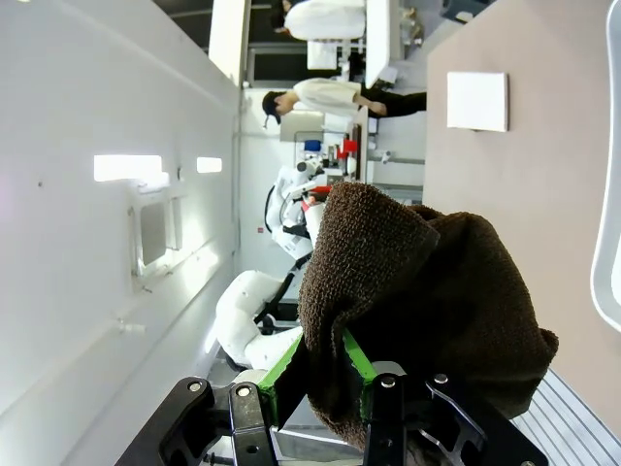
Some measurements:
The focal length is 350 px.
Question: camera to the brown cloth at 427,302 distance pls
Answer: 14 cm.

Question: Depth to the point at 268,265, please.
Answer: The point at 268,265 sits about 602 cm away.

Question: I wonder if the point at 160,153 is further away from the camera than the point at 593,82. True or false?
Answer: True

